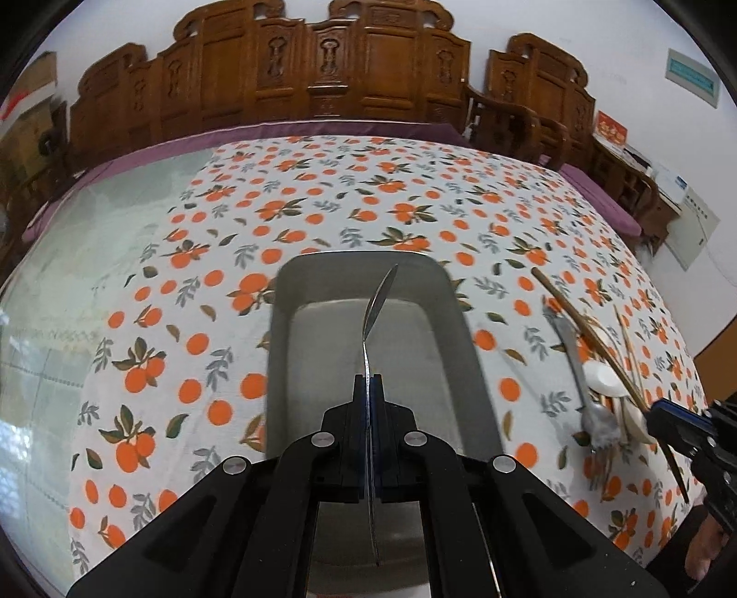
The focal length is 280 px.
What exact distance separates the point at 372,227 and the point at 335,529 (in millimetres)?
288

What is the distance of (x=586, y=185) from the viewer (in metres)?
0.851

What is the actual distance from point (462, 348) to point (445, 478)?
12.7 centimetres

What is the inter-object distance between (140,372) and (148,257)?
0.512 ft

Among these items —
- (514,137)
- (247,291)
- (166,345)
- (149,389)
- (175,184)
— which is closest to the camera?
(149,389)

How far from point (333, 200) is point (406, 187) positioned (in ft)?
0.371

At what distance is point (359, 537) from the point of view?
134 millimetres

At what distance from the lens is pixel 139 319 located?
0.210 meters

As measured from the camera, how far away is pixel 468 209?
361 millimetres

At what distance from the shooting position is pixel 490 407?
14.5 cm

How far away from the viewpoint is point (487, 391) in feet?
0.492

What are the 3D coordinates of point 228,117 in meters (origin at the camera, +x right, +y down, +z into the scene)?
(-0.589, -0.830, 0.877)

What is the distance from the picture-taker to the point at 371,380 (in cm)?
11.8

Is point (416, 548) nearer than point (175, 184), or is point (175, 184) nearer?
point (416, 548)

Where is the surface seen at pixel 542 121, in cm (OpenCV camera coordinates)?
(55.5, -61.0, 61.7)

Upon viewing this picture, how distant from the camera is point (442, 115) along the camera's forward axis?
38.15 inches

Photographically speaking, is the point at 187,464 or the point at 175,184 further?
the point at 175,184
